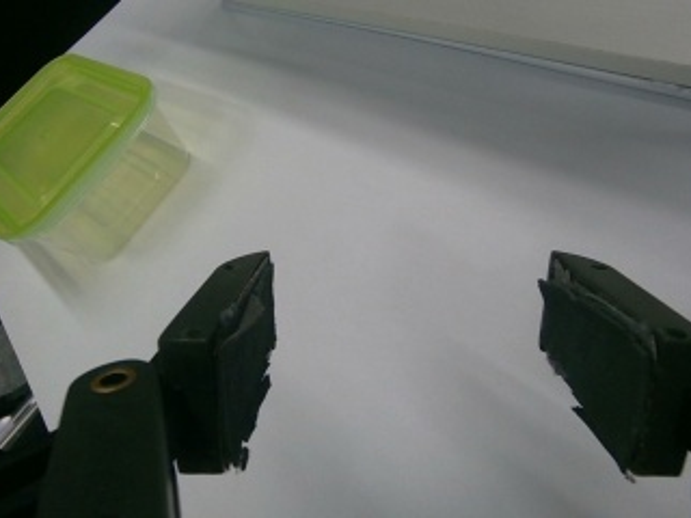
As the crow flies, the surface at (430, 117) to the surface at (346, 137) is 0.045 m.
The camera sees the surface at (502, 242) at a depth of 0.178 m.
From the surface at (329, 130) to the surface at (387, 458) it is 0.166 m.
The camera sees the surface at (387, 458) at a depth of 0.159 m.
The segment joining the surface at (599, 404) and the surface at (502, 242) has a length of 0.105 m.
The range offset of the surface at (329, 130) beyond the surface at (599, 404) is 0.171 m.
